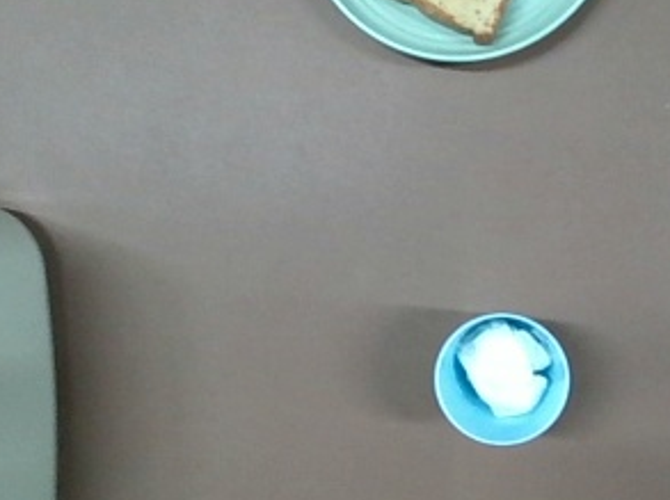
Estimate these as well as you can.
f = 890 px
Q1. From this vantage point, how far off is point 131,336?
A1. approx. 63.1cm

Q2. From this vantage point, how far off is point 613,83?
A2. approx. 56.4cm

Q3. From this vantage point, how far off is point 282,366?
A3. approx. 61.3cm

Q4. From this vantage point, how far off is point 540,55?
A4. approx. 57.2cm

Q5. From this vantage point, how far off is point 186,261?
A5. approx. 62.1cm

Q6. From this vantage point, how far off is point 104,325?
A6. approx. 63.5cm

